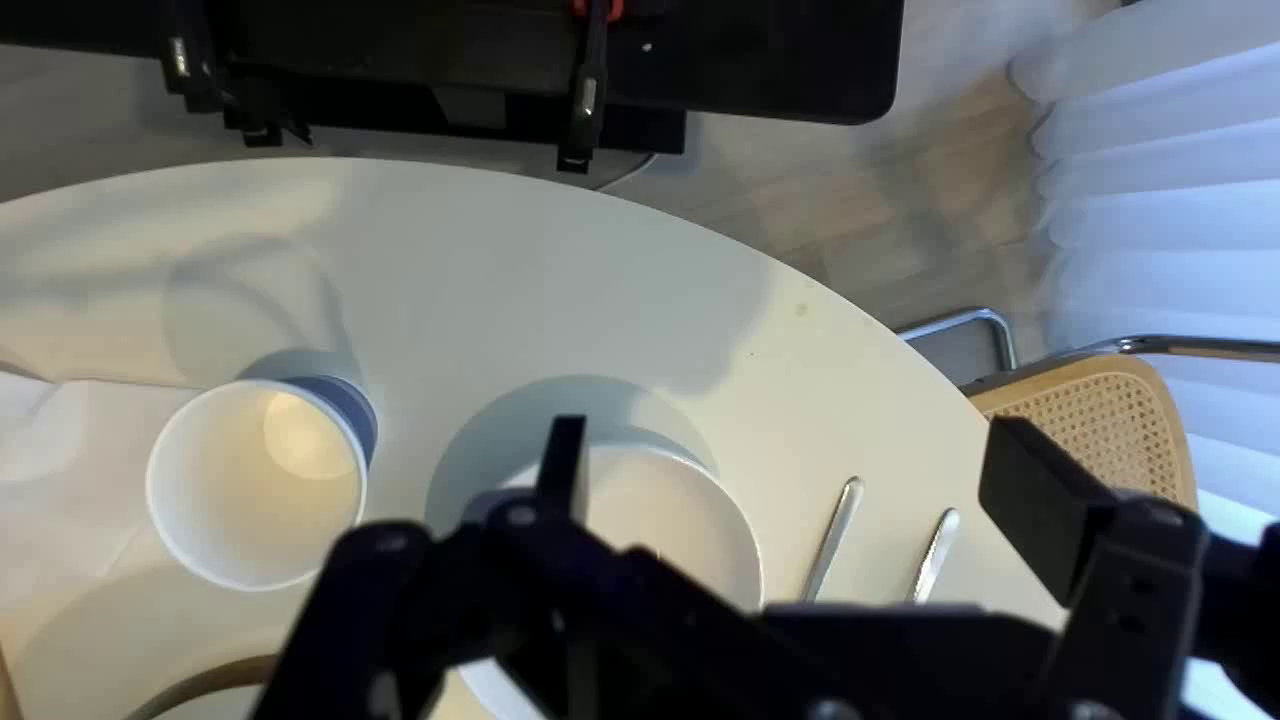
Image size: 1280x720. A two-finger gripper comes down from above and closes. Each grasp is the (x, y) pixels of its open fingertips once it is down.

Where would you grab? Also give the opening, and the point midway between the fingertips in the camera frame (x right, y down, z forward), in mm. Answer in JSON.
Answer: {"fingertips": [[137, 479], [341, 544]], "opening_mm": 89, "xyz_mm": [-181, 68, 330]}

